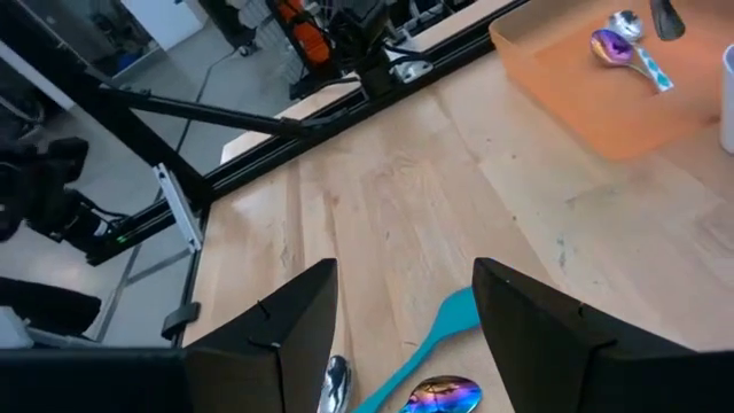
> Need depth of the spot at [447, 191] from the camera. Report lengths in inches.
16.5 inches
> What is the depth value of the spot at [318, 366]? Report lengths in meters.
0.083 meters
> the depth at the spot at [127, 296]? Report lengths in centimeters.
215.8 centimeters
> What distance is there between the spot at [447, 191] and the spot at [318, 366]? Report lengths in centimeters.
35.6 centimeters
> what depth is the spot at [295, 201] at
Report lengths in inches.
21.5 inches
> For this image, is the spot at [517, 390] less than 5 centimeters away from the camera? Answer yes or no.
No
